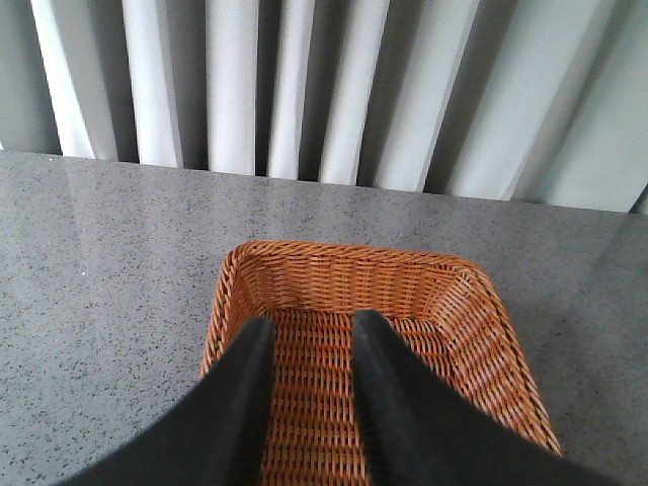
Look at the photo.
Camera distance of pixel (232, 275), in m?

about 0.423 meters

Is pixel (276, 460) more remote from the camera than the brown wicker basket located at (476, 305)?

no

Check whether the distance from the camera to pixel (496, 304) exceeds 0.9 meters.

no

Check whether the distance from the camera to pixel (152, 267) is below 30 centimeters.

no

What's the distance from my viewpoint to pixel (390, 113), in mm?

about 630 millimeters

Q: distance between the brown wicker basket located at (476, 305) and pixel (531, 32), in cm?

about 31.5 centimeters

